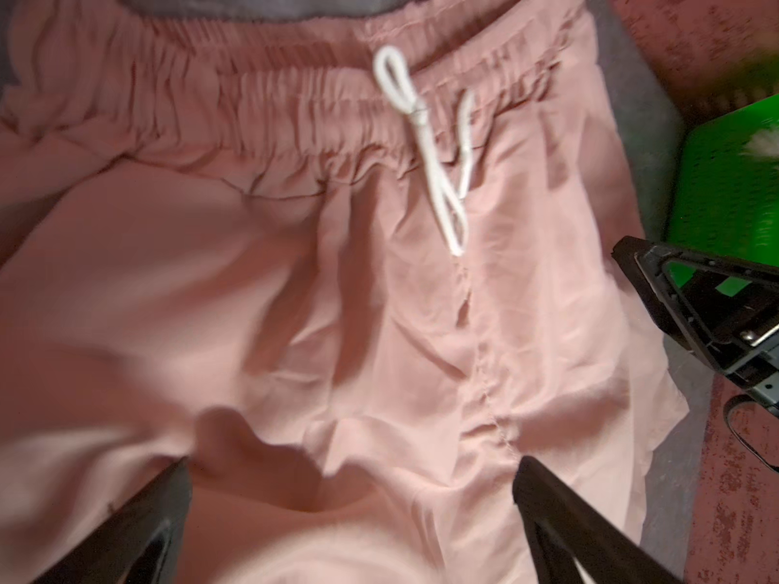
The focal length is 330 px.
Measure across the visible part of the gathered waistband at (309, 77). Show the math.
Actual size ≈ 23.7 cm
Edges: (19, 77), (546, 77)
Size in the image = 546 - 19 = 527 px
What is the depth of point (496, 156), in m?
0.18
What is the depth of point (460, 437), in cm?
19.1
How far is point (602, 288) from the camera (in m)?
0.22
